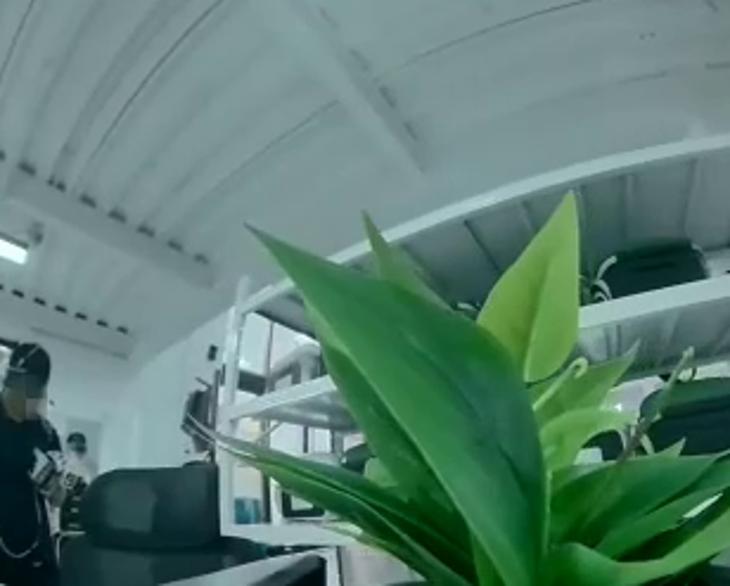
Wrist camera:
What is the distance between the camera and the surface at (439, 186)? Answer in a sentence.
The distance between the lens and the surface at (439, 186) is 2.328 meters.

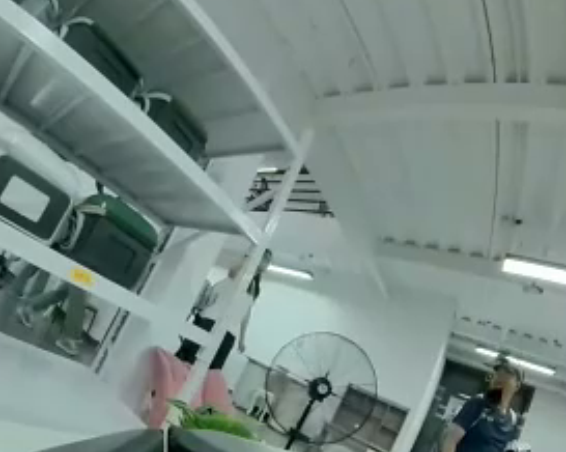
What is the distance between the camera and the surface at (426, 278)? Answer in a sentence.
The distance between the lens and the surface at (426, 278) is 4.434 meters.

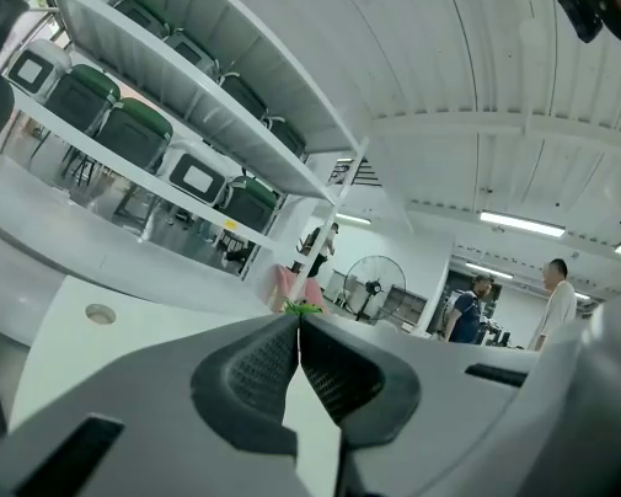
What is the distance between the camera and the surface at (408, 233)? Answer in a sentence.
The distance between the lens and the surface at (408, 233) is 4.485 meters.

